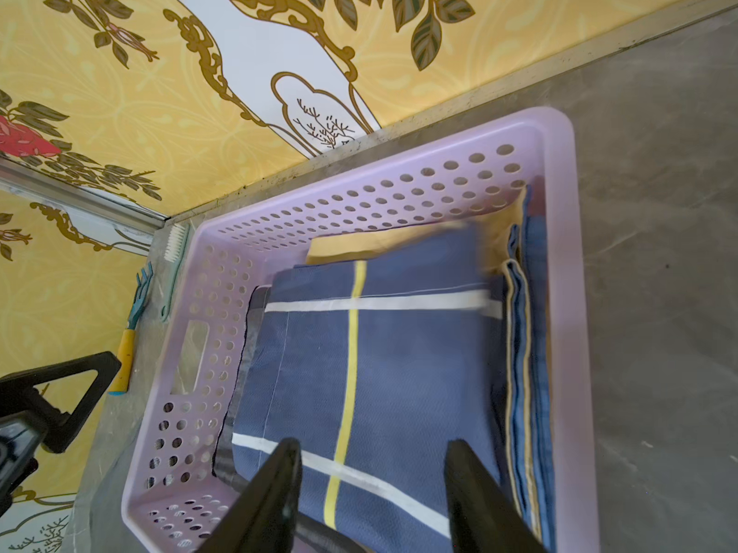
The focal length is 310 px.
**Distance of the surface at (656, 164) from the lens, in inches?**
About 7.2 inches.

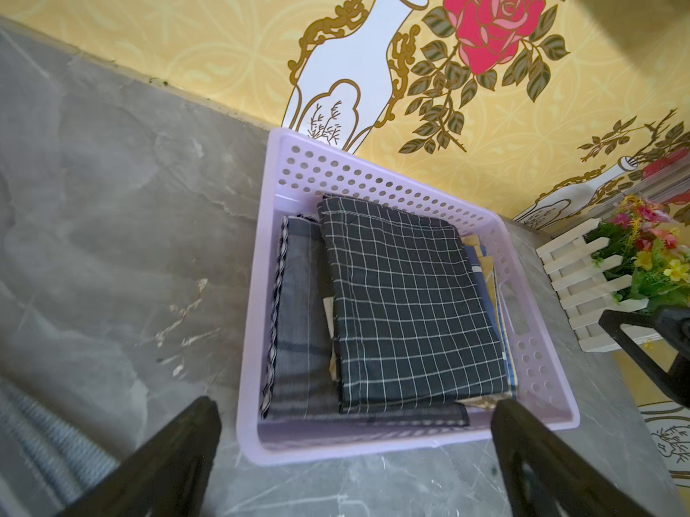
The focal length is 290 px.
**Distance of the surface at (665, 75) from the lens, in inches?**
About 15.8 inches.

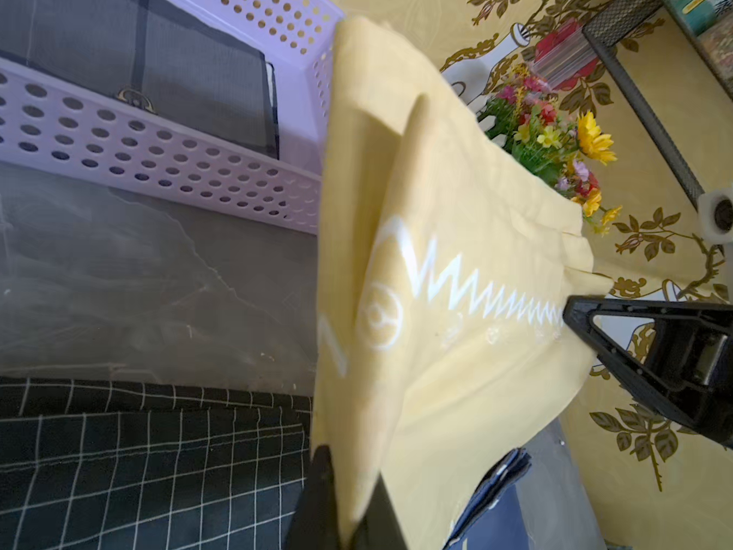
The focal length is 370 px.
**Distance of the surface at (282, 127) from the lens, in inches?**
About 15.1 inches.

